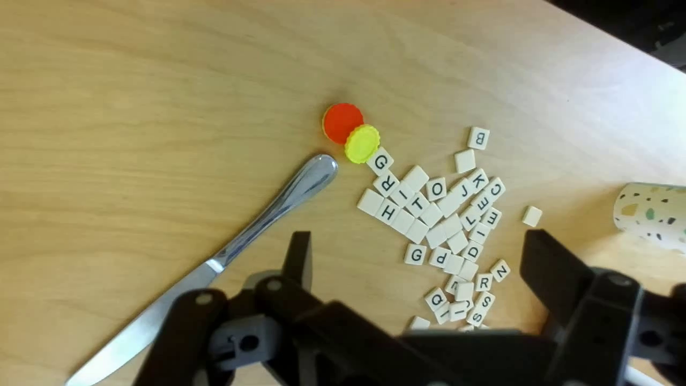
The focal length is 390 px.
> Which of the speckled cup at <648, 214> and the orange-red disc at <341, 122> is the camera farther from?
speckled cup
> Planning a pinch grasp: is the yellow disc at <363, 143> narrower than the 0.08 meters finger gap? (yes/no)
Yes.
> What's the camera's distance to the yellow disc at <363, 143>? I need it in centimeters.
31.2
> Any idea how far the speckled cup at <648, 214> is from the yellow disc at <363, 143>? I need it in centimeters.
32.4
